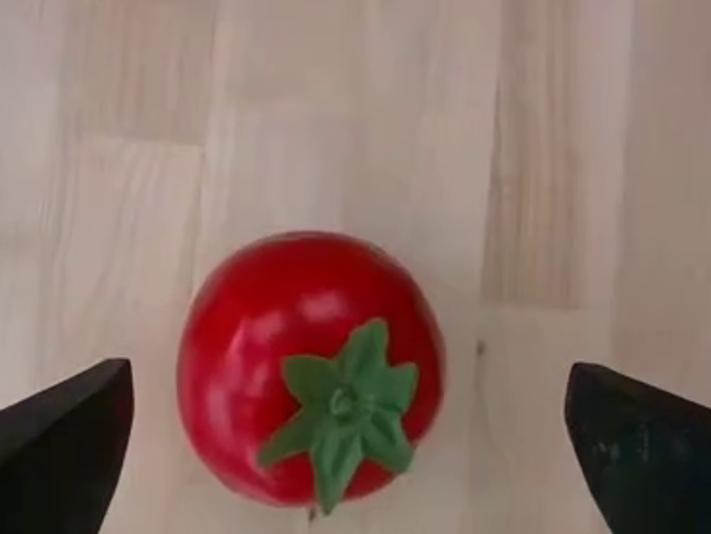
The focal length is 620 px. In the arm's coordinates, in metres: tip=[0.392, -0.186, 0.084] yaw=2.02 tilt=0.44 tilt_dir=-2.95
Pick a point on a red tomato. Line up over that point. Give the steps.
Red tomato: pixel (312, 369)
Where the gripper would land: (307, 377)
Gap right in the image ≈ 0.001 m
Gap up in the image ≈ 0.002 m
Image right, in the arm's axes = (cos(yaw), sin(yaw)) = (cos(2.02), sin(2.02)) = (-0.434, 0.901)
Image up, in the arm's axes = (-sin(yaw), cos(yaw)) = (-0.901, -0.434)
Move = gap right · image right + gap up · image up = 0.001 · (-0.434, 0.901) + 0.002 · (-0.901, -0.434) = (-0.002, 0.000) m
New position = tip + move = (0.392, -0.186) + (-0.002, 0.000) = (0.390, -0.186) m
Distance to move = √((-0.002)² + 0.000²) = 0.002 m
Lined up to begin with (within 0.02 m)? 0.002 < 0.02, so yes
